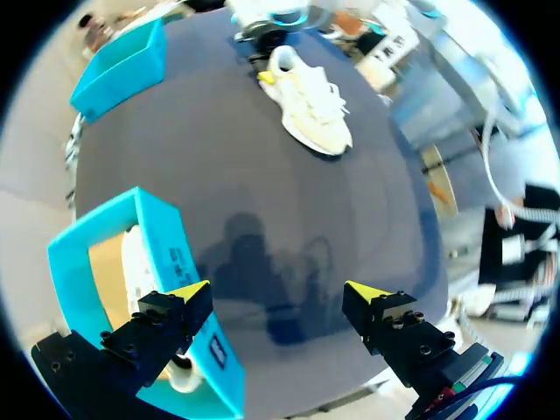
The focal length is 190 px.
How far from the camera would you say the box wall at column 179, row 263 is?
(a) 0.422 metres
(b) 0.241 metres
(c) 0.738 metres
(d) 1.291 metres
b
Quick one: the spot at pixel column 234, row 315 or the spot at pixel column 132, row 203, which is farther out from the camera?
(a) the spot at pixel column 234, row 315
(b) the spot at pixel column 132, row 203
a
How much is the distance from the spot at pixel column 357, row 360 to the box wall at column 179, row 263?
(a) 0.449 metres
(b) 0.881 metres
a
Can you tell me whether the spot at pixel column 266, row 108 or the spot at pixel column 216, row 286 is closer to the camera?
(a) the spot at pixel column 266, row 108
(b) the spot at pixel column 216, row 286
b
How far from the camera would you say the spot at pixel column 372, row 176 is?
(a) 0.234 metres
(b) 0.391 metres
b
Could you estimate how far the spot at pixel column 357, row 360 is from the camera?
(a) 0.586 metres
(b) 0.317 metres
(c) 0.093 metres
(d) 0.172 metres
b
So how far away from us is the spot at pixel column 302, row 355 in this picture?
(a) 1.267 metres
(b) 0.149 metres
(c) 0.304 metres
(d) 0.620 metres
c
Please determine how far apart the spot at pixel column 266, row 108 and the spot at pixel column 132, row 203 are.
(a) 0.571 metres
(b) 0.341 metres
b
